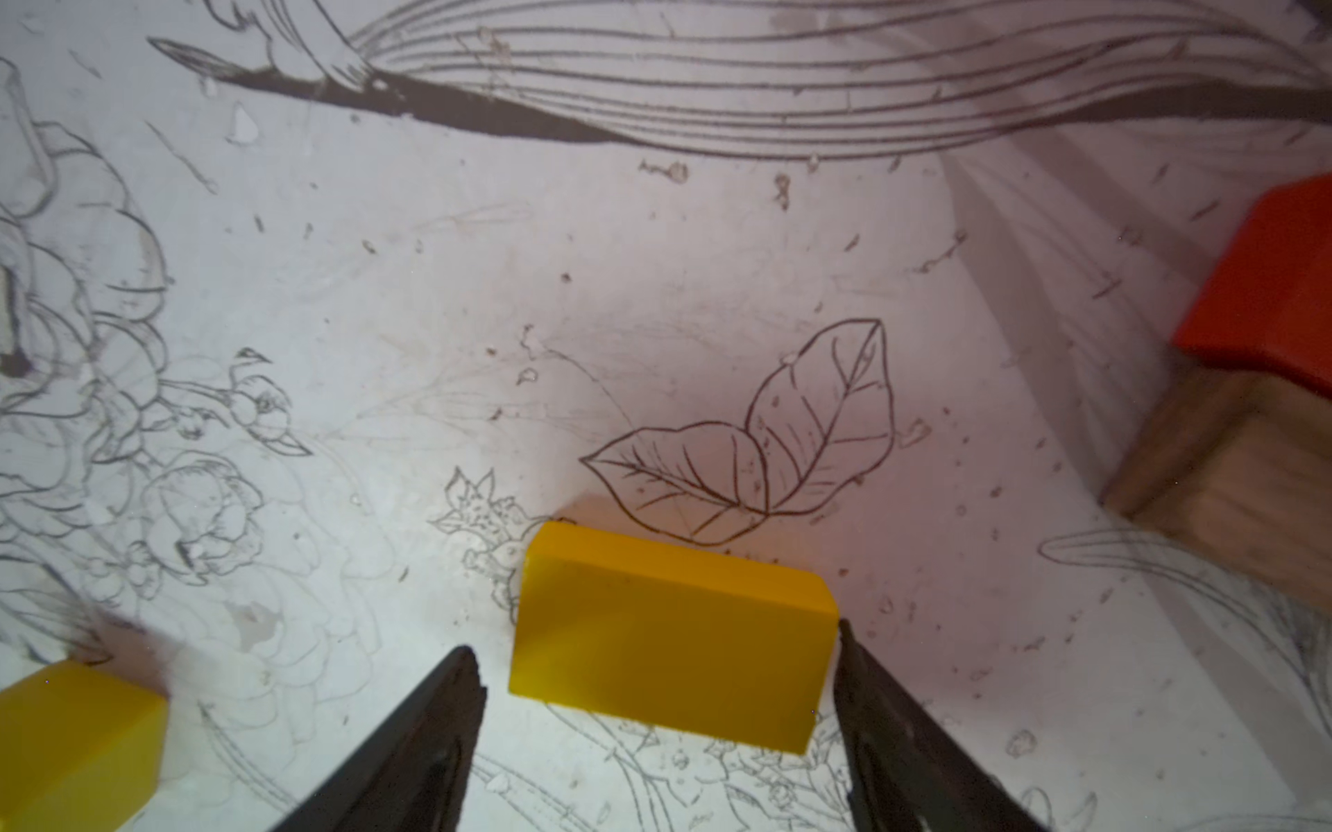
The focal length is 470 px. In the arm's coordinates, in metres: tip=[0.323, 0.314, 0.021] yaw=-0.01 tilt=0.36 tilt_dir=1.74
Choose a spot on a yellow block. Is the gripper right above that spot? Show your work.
Yellow block: at (687, 639)
Spot straight below the gripper: (657, 675)
Error right in the picture ≈ 0.006 m
Error up in the picture ≈ 0.010 m
Picture right, in the arm's axes = (cos(yaw), sin(yaw)) = (cos(-0.01), sin(-0.01)) = (1.000, -0.010)
Picture up, in the arm's axes = (-sin(yaw), cos(yaw)) = (0.010, 1.000)
Move = error right × picture right + error up × picture up = 0.006 × (1.000, -0.010) + 0.010 × (0.010, 1.000) = (0.006, 0.010) m
New position = tip + move = (0.323, 0.314) + (0.006, 0.010) = (0.329, 0.324) m
Distance to move = √(0.006² + 0.010²) = 0.012 m
Lined up (within 0.02 m)? 0.012 < 0.02, so yes
